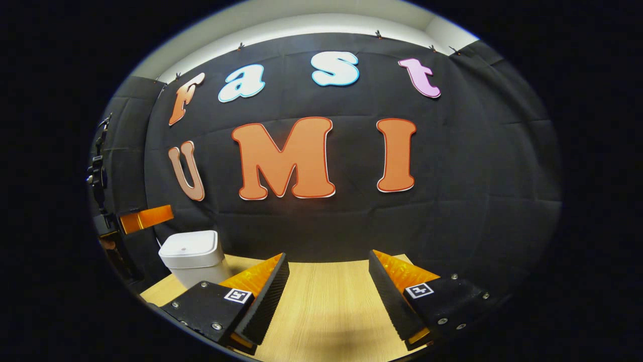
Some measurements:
Distance of the surface at x=402, y=171 from the lens? (in inches) Answer: 21
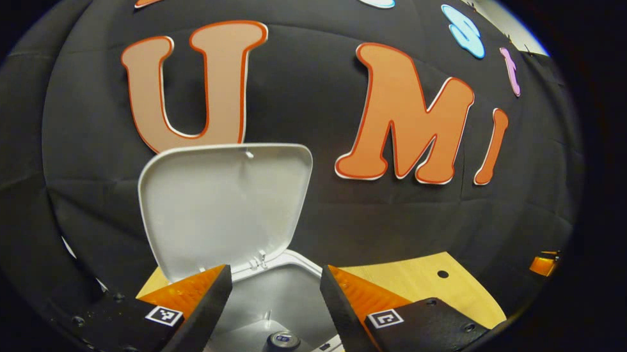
Distance of the wooden table at x=411, y=280 from the lens? (in inches) Answer: 24
